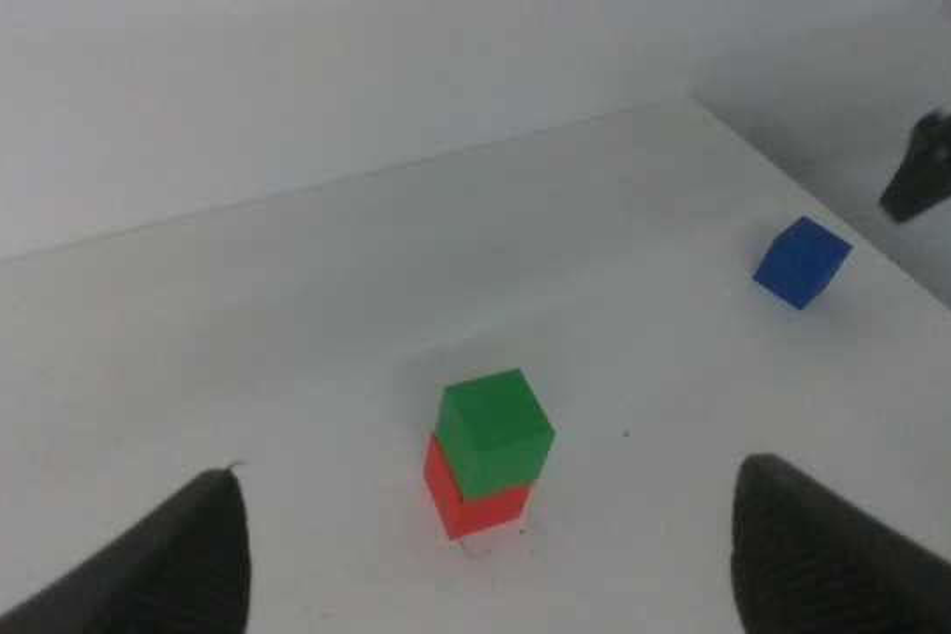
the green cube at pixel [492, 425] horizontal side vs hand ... right
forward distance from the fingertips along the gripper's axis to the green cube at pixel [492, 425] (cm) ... 30.2
